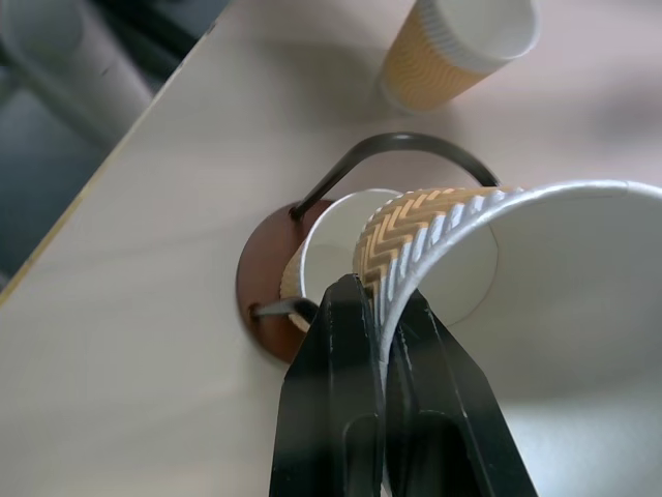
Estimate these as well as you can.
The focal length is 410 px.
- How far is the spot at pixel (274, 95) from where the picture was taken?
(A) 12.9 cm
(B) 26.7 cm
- (B) 26.7 cm
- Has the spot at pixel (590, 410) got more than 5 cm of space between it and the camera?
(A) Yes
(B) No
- (A) Yes
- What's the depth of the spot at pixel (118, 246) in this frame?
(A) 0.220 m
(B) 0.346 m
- (A) 0.220 m
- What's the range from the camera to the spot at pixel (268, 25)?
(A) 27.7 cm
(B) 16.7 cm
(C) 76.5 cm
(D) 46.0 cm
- (A) 27.7 cm
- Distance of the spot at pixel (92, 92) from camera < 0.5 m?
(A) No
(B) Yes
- (B) Yes
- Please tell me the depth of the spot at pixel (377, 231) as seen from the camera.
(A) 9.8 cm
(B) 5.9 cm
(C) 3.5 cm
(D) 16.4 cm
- (A) 9.8 cm
